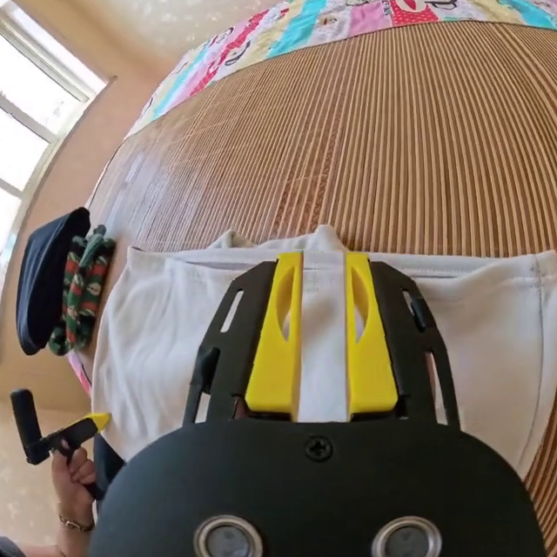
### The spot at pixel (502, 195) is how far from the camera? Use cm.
Close to 15.0 cm.

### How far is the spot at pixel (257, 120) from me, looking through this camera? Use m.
0.373 m from the camera.

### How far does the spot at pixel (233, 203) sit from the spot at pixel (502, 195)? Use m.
0.317 m or so.

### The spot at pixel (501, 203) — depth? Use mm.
Depth: 150 mm.

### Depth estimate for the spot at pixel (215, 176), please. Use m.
Looks like 0.374 m.

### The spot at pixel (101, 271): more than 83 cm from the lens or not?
no

